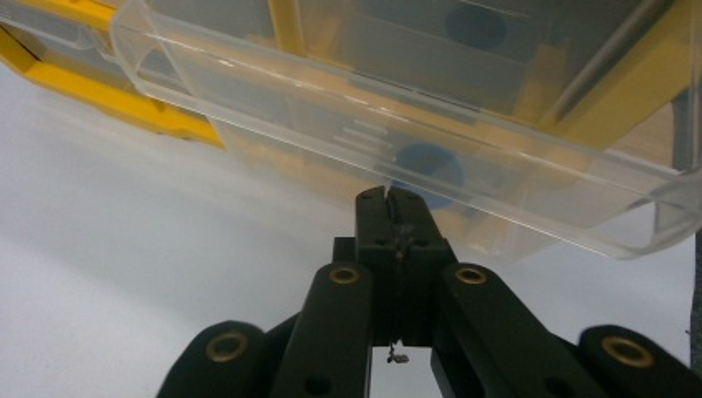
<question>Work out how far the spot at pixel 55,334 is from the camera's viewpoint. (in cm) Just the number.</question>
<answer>24.1</answer>
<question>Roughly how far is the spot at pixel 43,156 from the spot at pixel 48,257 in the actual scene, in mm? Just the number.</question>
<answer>87</answer>
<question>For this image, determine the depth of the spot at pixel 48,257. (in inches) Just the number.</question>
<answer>10.2</answer>
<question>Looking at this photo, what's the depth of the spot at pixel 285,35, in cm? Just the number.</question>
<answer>15.3</answer>
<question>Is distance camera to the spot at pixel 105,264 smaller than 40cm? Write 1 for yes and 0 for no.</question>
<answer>1</answer>
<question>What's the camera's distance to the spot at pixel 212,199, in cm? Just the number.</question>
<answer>27.6</answer>
